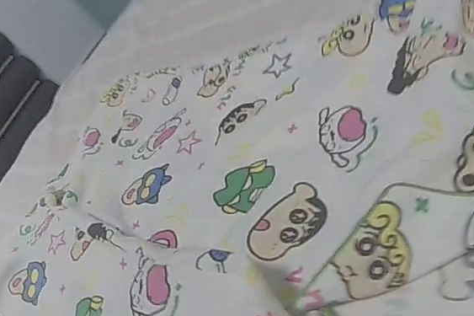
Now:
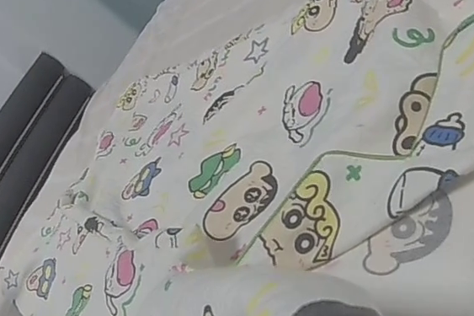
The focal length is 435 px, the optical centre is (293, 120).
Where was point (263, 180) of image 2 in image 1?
[308, 202]
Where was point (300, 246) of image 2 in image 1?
[373, 272]
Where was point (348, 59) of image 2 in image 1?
[394, 90]
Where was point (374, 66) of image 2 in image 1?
[435, 106]
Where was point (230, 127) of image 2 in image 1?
[255, 142]
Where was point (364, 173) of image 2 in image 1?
[432, 206]
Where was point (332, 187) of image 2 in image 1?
[404, 218]
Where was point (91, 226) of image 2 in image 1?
[96, 232]
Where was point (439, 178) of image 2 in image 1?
out of view
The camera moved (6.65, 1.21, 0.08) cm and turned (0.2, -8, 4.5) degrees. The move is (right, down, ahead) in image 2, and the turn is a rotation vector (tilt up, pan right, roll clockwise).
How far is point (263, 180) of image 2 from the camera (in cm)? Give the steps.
Same point in image 1: (308, 202)
Lens distortion: small
Corrected for the turn = (308, 202) rotated by (-0.2, 8, -4.5) degrees = (376, 201)
Disparity in x = 376 - 263 = 113 px
Pixels from centre = 376 - 293 = 83 px
Depth = (focal length × move right - pixels from centre × move ahead) / disparity = (435 × 6.65 - 83 × 0.08) / 113 = (2892.75 - 6.64) / 113 = 2886.11 / 113 = 25.5 cm
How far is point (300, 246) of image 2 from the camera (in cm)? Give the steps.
Same point in image 1: (373, 272)
Lens distortion: too large to triangulate
Depth ≈ 18.6 cm
